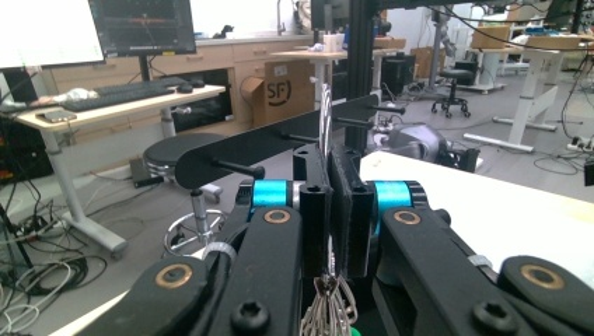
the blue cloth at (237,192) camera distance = not visible
pixel of the cardboard box = (286,91)
